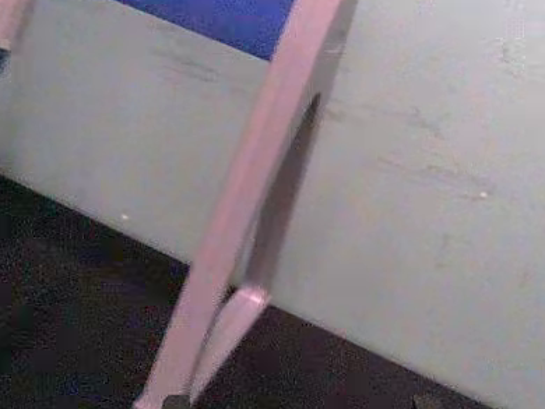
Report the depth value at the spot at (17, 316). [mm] Roughly 348 millimeters from the viewpoint.
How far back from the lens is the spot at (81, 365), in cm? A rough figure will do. Around 33 centimeters.
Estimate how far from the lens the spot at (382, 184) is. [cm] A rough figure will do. I'd estimate 40 centimeters.
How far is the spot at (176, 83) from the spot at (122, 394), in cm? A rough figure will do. Best guess: 24 centimeters.
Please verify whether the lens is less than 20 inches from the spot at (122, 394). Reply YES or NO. YES.
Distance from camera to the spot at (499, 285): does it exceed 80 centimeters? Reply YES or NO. NO.
